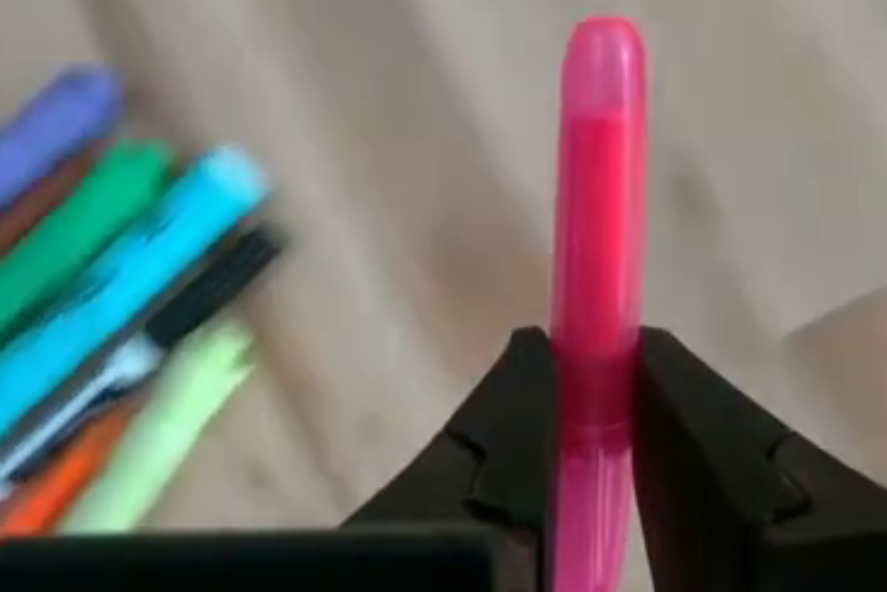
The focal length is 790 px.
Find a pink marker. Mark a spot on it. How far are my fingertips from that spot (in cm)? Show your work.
Where the fingertips would meet: at (597, 361), depth ≈ 10.9 cm
Pink marker: at (597, 277), depth ≈ 9.4 cm
Forward = object depth - fingertip depth = 9.4 - 10.9 = -1.5 cm
Right of the fingertips ≈ -0.2 cm
Down from the fingertips ≈ -1.3 cm
Total distance = √(forward² + right² + down²) = √((-1.5)² + (-0.2)² + (-1.3)²) = 2.0 cm
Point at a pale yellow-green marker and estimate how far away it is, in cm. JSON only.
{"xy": [209, 367], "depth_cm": 21.3}
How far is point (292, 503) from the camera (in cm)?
22.0
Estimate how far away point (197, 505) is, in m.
0.223
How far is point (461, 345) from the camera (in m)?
0.214
